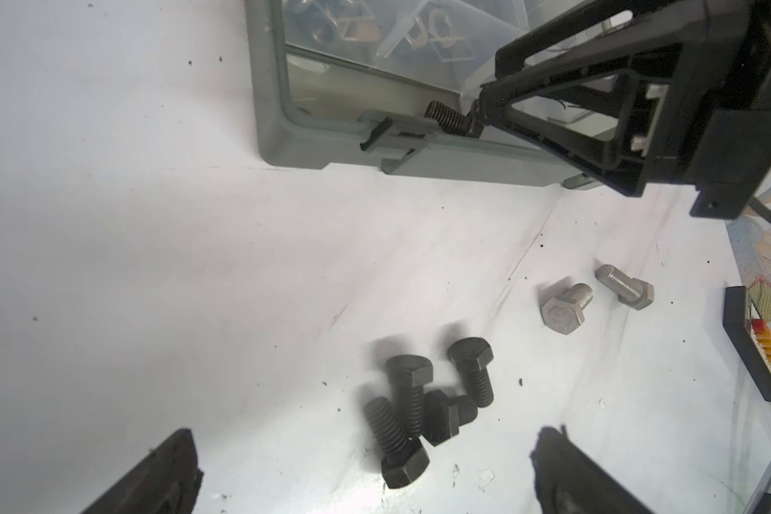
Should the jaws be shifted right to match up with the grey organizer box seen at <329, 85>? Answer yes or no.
no
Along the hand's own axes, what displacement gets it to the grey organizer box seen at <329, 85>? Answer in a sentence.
Shift 0.7 in to the left, 3.1 in up and 5.8 in forward.
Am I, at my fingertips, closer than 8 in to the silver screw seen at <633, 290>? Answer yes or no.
no
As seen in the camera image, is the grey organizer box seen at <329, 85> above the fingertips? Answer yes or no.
Yes.
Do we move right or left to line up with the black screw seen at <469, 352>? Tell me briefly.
right
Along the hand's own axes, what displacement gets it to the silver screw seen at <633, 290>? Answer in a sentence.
In gripper coordinates, the offset from the fingertips to the silver screw seen at <633, 290> is 9.2 in to the right, 2.9 in down and 7.5 in forward.
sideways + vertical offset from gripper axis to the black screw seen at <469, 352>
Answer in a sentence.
To center the black screw seen at <469, 352> on the tool axis, the gripper moves 2.3 in to the right and 1.7 in down.
